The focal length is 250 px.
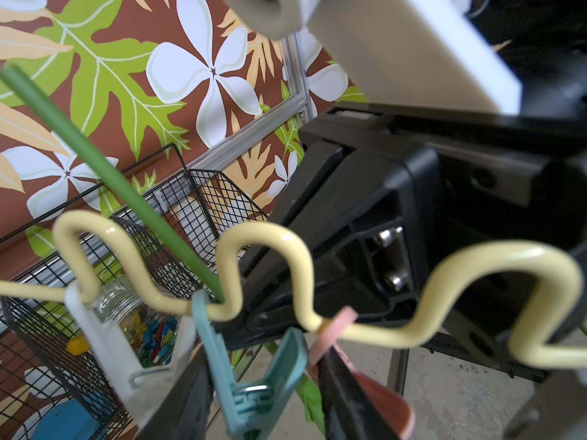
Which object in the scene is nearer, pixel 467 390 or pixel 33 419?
pixel 33 419

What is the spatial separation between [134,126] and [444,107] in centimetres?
35.2

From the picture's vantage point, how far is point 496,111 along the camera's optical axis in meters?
0.070

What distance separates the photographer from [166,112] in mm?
338

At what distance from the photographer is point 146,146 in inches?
12.70

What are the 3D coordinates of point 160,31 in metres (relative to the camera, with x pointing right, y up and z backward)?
(-0.183, 0.241, -0.316)

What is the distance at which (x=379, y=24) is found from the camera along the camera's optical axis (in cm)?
6.4

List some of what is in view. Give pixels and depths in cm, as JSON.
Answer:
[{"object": "peg", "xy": [216, 354], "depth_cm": 7.7}]

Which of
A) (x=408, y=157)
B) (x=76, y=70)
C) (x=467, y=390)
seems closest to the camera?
(x=408, y=157)

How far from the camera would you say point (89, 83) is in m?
0.259

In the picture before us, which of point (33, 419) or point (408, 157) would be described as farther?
point (33, 419)

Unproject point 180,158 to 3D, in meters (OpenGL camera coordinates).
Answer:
(-0.159, 0.081, -0.331)

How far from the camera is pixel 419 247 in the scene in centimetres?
8.2

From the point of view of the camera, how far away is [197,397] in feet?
0.234

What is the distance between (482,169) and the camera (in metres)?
0.068

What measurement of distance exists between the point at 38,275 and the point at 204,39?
1.224ft

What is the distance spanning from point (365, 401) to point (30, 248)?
343 mm

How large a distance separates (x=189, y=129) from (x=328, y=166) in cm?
35.4
